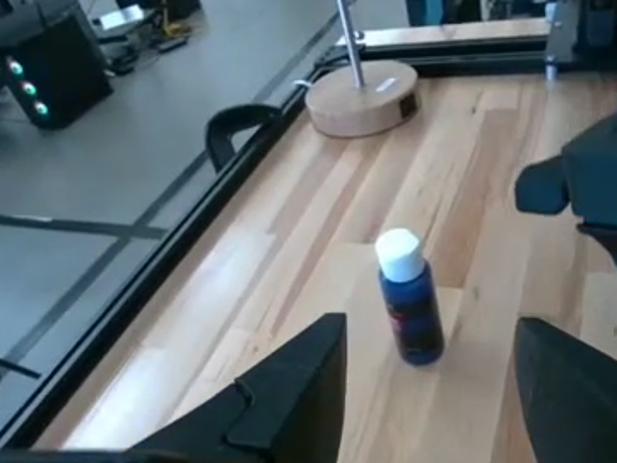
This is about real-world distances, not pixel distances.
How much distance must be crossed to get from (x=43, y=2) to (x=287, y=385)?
411.7 cm

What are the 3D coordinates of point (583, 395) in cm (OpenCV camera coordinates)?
(3.8, 2.3, 7.1)

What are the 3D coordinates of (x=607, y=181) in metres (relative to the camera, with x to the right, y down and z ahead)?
(0.126, -0.021, 0.220)

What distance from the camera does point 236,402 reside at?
0.234 feet

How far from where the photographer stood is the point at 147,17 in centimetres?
433.0

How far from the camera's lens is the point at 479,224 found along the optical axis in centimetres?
46.8

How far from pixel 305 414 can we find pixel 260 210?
51.2 cm

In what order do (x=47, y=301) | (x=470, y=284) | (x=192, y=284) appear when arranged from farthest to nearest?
(x=47, y=301)
(x=192, y=284)
(x=470, y=284)

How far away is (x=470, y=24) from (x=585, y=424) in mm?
858

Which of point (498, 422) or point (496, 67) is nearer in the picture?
point (498, 422)

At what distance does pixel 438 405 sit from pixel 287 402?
0.299m

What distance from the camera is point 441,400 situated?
345 millimetres

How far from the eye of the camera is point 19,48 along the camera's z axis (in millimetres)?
3278

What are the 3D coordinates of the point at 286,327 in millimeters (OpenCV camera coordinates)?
(-16, 75, 439)

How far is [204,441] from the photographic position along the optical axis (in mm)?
62

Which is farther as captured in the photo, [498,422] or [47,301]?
[47,301]

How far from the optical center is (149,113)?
336.0 cm

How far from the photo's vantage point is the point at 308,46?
3.561 metres

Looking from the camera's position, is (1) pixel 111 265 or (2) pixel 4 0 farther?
(2) pixel 4 0

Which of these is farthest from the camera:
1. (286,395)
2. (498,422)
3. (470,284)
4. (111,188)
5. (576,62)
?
(111,188)

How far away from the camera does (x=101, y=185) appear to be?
2.776 metres

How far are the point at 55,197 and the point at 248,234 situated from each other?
2520 millimetres

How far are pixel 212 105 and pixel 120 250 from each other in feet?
4.079
